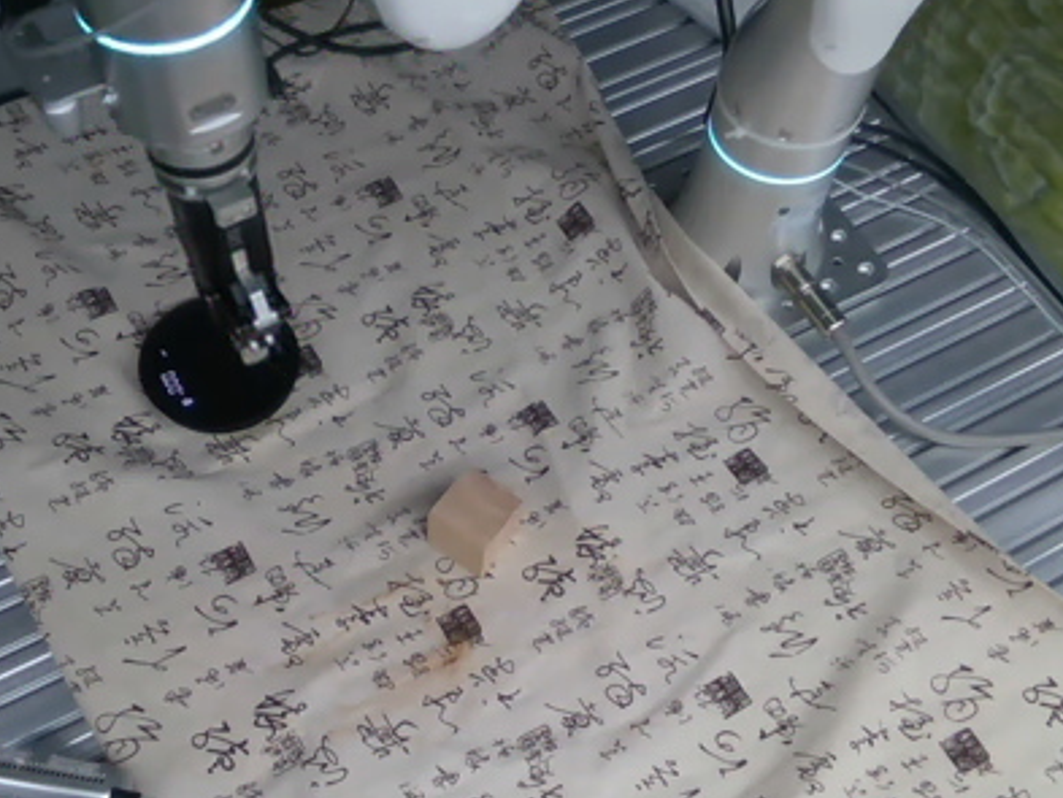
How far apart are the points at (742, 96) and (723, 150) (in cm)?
6.7
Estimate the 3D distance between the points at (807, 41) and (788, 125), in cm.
8.8
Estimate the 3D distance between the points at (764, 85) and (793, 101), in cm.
2.7
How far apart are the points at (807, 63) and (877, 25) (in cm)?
5.7
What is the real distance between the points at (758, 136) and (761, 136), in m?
0.003
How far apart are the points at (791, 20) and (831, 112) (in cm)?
9.7
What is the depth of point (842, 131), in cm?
104.0
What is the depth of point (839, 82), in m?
0.979
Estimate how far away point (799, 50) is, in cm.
95.7
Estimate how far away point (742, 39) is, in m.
1.012
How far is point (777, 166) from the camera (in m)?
1.062
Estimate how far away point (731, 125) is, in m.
1.060
